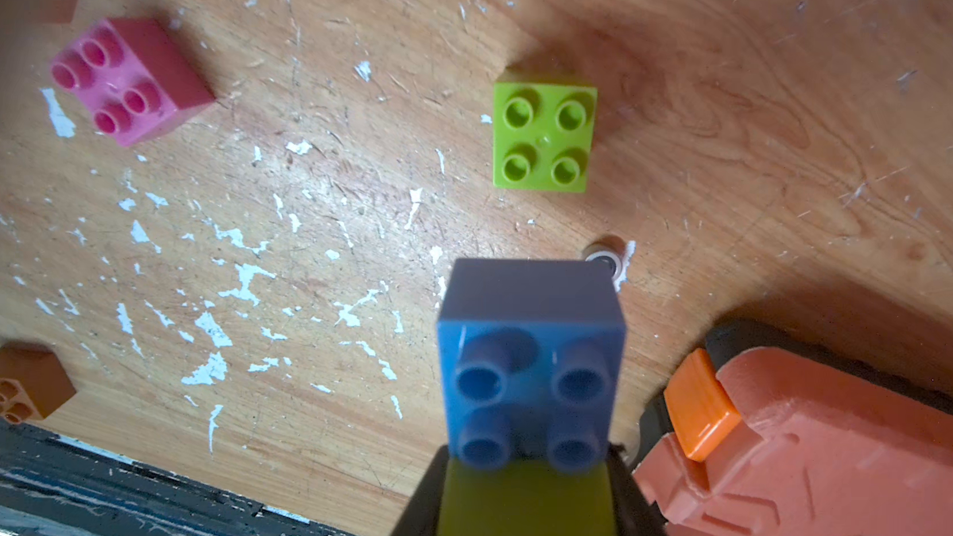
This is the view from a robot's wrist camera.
**Question:** How far apart, point to point, are the pink square brick at pixel (127, 72) and the lime plastic brick at pixel (544, 115) (cm)? Roughly is fine.
**Answer:** 15

**Question:** In this image, is the lime plastic brick at pixel (544, 115) narrower than 1.8 cm?
**Answer:** nope

